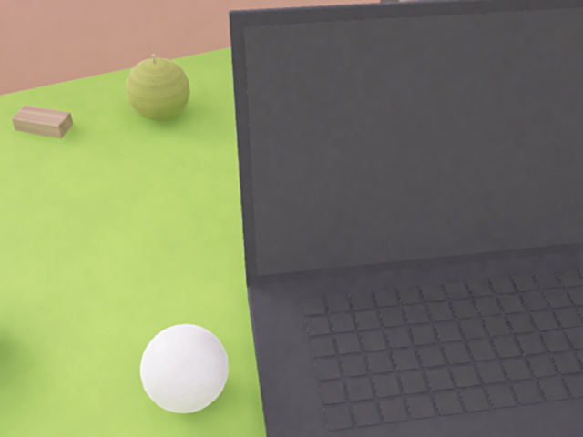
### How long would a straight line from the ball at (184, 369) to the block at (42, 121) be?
0.361 meters

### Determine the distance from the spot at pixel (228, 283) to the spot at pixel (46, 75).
0.649 meters

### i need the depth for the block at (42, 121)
0.669 meters

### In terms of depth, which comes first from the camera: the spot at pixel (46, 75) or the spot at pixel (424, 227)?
the spot at pixel (424, 227)

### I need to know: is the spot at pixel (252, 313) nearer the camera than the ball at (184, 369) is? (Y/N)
N

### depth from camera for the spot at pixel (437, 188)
0.509 meters

